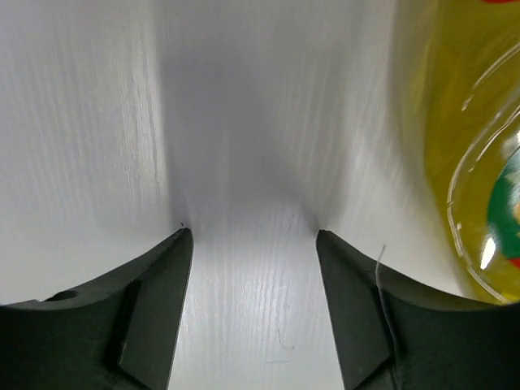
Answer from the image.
* **distance, fingertips to the yellow bottle:** 10.0 centimetres
